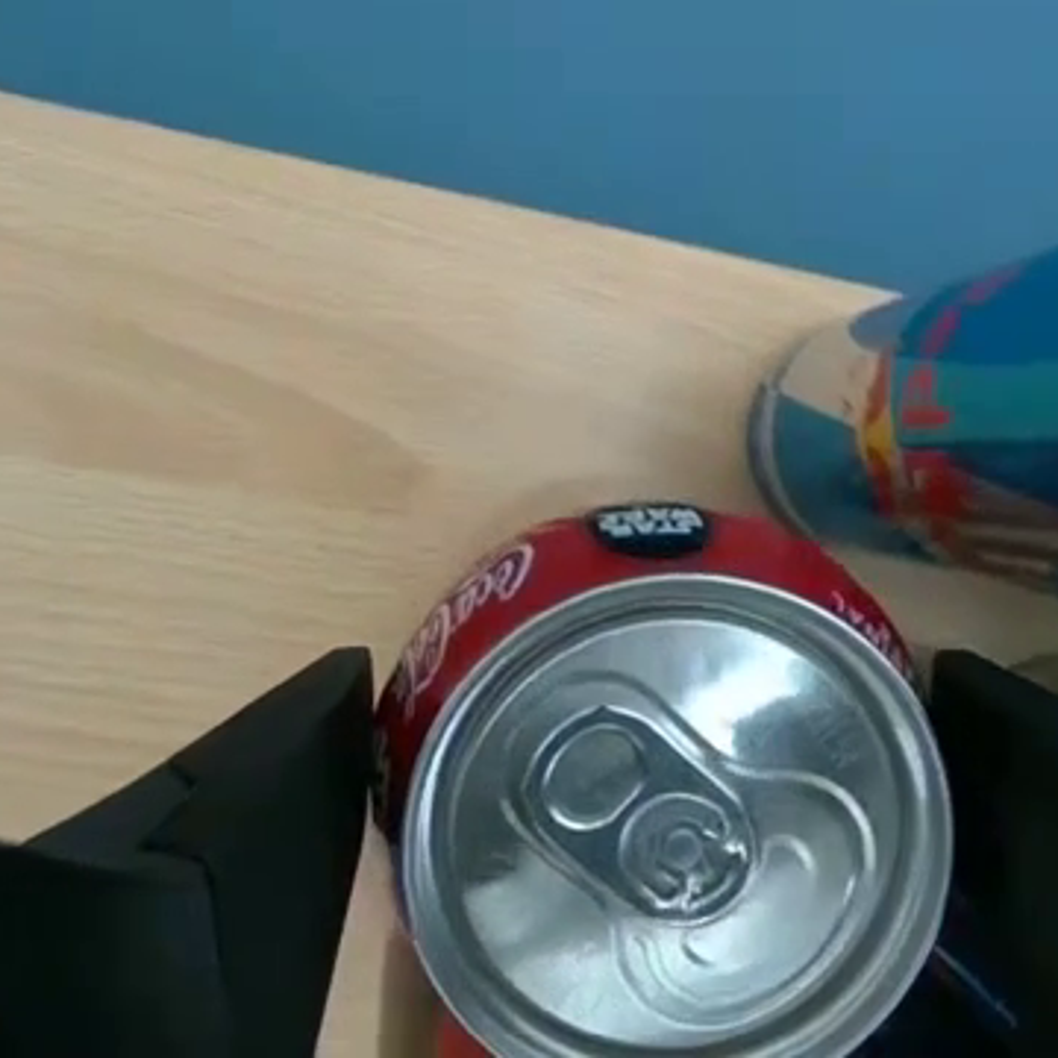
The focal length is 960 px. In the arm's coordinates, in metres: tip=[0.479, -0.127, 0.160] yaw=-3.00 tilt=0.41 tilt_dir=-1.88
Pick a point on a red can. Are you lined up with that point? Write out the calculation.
Red can: at (662, 818)
Where the gripper would land: (664, 697)
Offset right in the picture ≈ -0.006 m
Offset up in the picture ≈ -0.008 m
Picture right, in the arm's axes = (cos(yaw), sin(yaw)) = (cos(-3.00), sin(-3.00)) = (-0.990, -0.141)
Picture up, in the arm's axes = (-sin(yaw), cos(yaw)) = (0.141, -0.990)
Move = offset right · picture right + offset up · picture up = -0.006 · (-0.990, -0.141) + (-0.008) · (0.141, -0.990) = (0.005, 0.009) m
Target = tip + move = (0.479, -0.127) + (0.005, 0.009) = (0.484, -0.118) m
Length of the move = √(0.005² + 0.009²) = 0.010 m
Lined up (within 0.02 m)? 0.010 < 0.02, so yes
